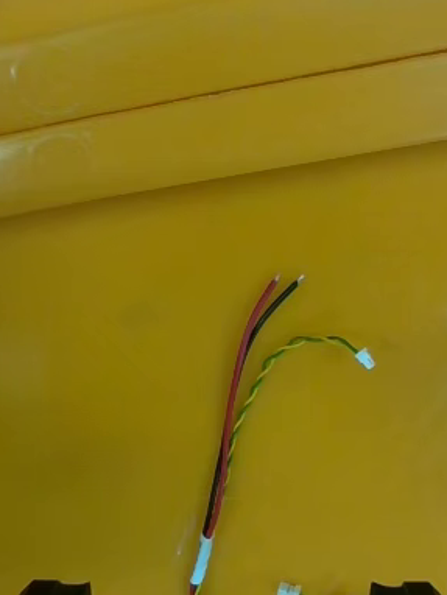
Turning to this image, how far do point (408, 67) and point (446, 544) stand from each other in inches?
7.21

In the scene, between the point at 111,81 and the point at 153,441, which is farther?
the point at 153,441

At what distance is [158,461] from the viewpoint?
217 mm

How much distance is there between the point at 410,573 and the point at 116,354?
142 millimetres

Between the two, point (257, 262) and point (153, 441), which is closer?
point (257, 262)

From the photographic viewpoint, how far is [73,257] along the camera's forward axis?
0.627ft

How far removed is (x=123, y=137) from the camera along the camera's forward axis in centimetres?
12.0

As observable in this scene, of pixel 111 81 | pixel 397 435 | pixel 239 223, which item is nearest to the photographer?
pixel 111 81

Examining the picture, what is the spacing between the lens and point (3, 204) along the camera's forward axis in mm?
127

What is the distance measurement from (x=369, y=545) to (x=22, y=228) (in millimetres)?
168

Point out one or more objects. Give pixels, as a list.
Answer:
- red-yellow cable (226, 460)

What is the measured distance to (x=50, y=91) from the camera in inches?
4.57

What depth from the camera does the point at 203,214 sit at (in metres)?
0.185

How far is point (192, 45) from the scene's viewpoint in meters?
0.113

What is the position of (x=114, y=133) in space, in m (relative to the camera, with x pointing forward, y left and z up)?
(0.119, 0.021, 0.032)

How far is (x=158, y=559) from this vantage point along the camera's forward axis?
233 millimetres

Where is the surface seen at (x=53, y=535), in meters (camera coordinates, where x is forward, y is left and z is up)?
(0.231, 0.064, -0.089)

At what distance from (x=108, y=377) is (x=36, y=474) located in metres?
0.049
